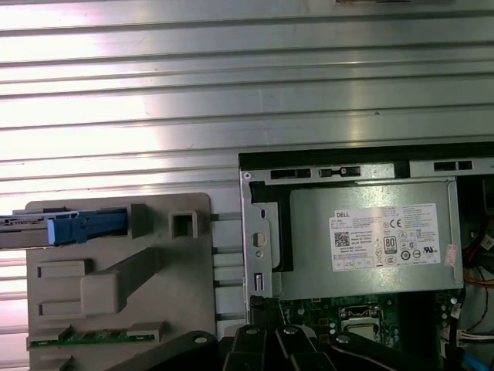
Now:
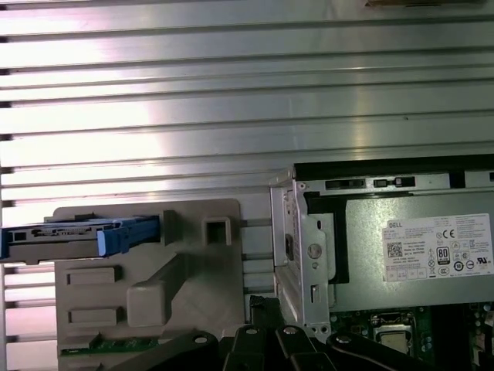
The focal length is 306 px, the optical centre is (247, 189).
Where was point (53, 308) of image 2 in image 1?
[25, 300]
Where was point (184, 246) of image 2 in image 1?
[154, 240]
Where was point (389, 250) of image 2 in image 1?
[336, 240]
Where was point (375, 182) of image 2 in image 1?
[320, 171]
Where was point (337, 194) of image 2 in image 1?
[282, 183]
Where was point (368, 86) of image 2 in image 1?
[339, 81]
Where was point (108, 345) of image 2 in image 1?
[78, 337]
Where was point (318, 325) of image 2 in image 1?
hidden
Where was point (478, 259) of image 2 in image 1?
[425, 248]
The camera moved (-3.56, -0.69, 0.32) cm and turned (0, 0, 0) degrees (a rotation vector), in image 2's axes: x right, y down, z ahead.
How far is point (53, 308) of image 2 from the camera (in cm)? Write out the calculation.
Match in image 1: (25, 300)
Lens distortion: small
With the camera's turn undone = (25, 300) rotated by (0, 0, 0) degrees = (25, 300)
Shift in x = 25 - 53 = -28 px
Pixels from centre = 25 - 247 = -222 px
Depth = (focal length · move right - pixels from centre · move ahead) / shift = (306 · (-3.56) - (-222) · 0.32) / (-28) = (-1089.36 - (-71.04)) / (-28) = -1018.32 / (-28) = 36.4 cm
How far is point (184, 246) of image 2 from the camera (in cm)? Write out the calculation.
Match in image 1: (154, 240)
Lens distortion: small
With the camera's turn undone = (154, 240) rotated by (0, 0, 0) degrees = (154, 240)
Shift in x = 154 - 184 = -30 px
Pixels from centre = 154 - 247 = -93 px
Depth = (focal length · move right - pixels from centre · move ahead) / shift = (306 · (-3.56) - (-93) · 0.32) / (-30) = (-1089.36 - (-29.76)) / (-30) = -1059.6 / (-30) = 35.3 cm
